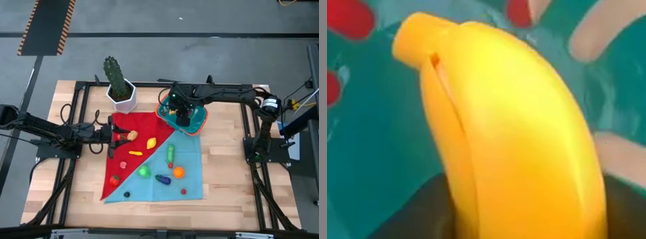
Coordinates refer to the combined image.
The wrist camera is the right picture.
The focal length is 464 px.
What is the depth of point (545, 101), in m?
0.09
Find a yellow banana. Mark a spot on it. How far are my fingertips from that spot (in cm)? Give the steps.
Where the fingertips would meet: pixel (515, 204), depth ≈ 10.9 cm
Yellow banana: pixel (511, 167), depth ≈ 8.9 cm
Forward = object depth − fingertip depth = 8.9 − 10.9 = -2.0 cm
Right of the fingertips ≈ -0.3 cm
Down from the fingertips ≈ -1.0 cm
Distance = √(forward² + right² + down²) = √((-2.0)² + (-0.3)² + (-1.0)²) = 2.3 cm
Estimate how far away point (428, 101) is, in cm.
10.4
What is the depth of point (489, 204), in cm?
8.8
